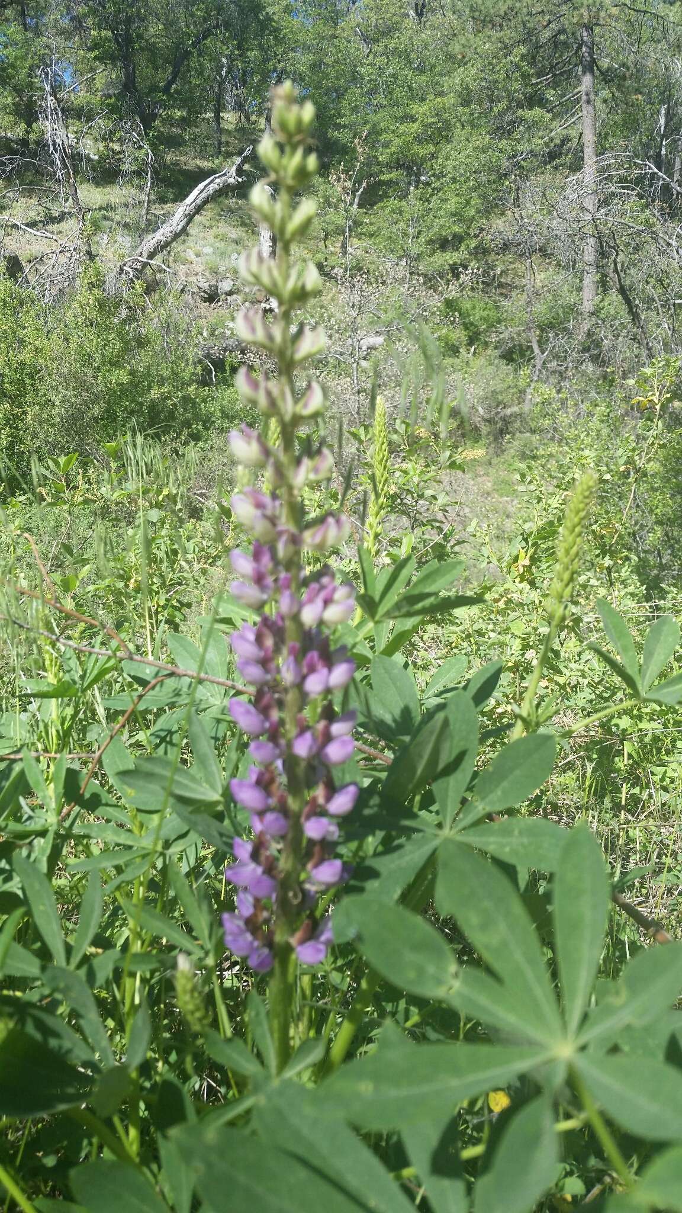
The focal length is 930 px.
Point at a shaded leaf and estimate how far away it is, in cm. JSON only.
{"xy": [580, 920], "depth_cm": 31.7}
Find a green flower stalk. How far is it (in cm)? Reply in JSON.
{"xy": [288, 608], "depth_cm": 32.9}
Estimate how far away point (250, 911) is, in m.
0.354
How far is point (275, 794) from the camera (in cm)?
34.2
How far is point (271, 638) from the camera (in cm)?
34.2
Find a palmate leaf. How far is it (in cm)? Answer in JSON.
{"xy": [419, 1082], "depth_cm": 27.5}
